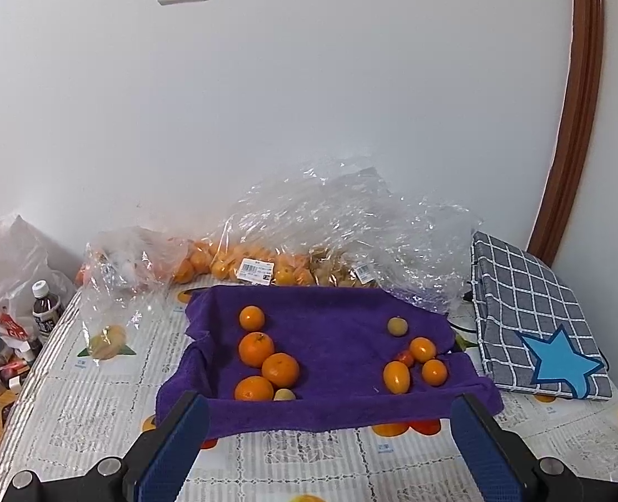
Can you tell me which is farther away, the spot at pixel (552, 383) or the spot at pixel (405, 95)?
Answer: the spot at pixel (405, 95)
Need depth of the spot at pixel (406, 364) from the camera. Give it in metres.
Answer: 0.392 meters
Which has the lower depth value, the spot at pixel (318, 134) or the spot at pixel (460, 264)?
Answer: the spot at pixel (460, 264)
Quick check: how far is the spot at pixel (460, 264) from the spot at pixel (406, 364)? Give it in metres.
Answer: 0.198 meters
